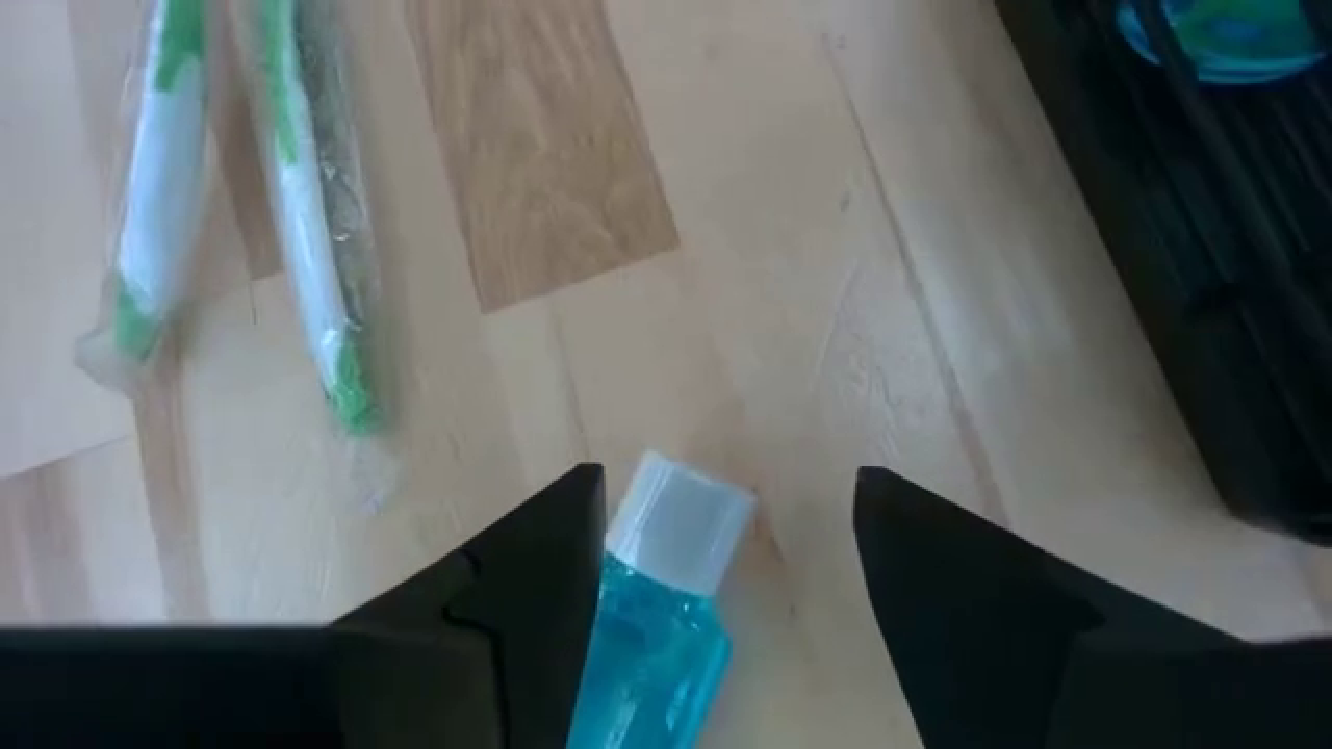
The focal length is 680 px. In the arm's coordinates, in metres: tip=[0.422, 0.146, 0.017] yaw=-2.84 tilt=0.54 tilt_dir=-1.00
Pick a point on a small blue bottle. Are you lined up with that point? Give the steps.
Small blue bottle: at (656, 593)
Spot straight below the gripper: (738, 490)
Gap right in the image ≈ -0.015 m
Gap up in the image ≈ -0.019 m
Image right, in the arm's axes = (cos(yaw), sin(yaw)) = (cos(-2.84), sin(-2.84)) = (-0.955, -0.297)
Image up, in the arm's axes = (-sin(yaw), cos(yaw)) = (0.297, -0.955)
Move = gap right × image right + gap up × image up = -0.015 × (-0.955, -0.297) + (-0.019) × (0.297, -0.955) = (0.009, 0.023) m
Goal = tip + move = (0.422, 0.146) + (0.009, 0.023) = (0.431, 0.169) m
Distance to move = √(0.009² + 0.023²) = 0.025 m
Lined up (within 0.02 m)? 0.025 ≥ 0.02, so no
